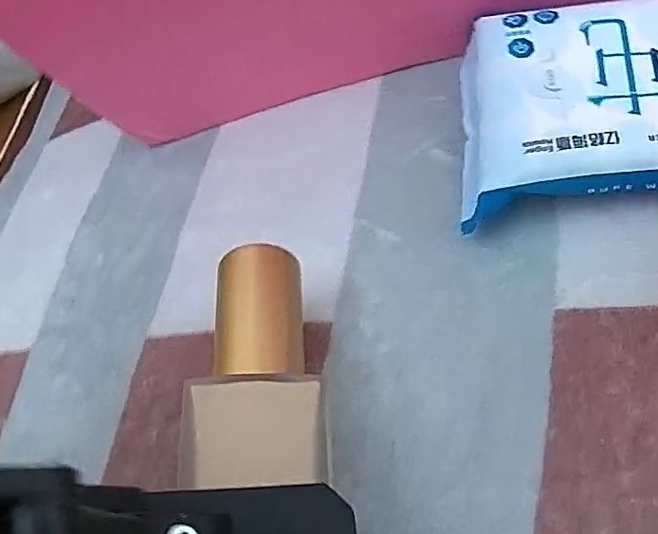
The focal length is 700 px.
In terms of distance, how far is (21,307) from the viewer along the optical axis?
0.292 meters

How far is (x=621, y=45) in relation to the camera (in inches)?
7.71

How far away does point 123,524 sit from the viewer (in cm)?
8.3

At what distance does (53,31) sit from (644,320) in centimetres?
21.8

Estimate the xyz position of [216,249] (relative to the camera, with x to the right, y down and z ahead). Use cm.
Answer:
(-4.0, -0.6, 25.1)

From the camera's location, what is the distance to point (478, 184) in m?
0.197

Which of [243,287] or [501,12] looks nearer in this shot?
[243,287]

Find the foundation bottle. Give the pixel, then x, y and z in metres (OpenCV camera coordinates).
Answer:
[258, 444], at (-0.014, 0.036, 0.139)

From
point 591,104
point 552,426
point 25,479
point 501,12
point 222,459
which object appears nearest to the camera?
point 25,479

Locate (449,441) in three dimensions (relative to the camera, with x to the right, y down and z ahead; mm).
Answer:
(31, 43, 171)

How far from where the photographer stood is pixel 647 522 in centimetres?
13.9

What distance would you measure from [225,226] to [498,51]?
11.5 cm

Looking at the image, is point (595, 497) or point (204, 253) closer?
point (595, 497)

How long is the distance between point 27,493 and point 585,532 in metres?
0.121

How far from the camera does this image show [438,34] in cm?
24.4

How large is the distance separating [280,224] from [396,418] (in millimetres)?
89

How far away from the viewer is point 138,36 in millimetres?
247

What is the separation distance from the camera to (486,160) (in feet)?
0.644
